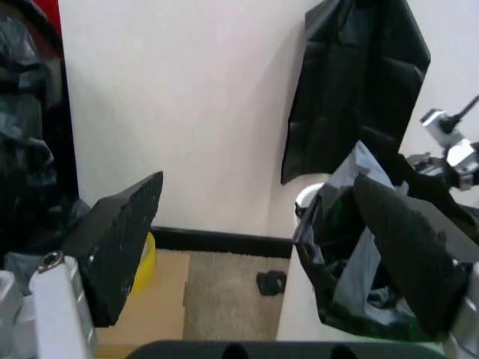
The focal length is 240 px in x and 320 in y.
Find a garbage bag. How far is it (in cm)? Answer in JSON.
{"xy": [367, 60], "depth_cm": 49.9}
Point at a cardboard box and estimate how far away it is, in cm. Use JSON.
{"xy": [152, 315], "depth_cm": 43.5}
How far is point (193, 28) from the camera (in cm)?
48.2
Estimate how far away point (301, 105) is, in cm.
49.2
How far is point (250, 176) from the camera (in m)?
0.597
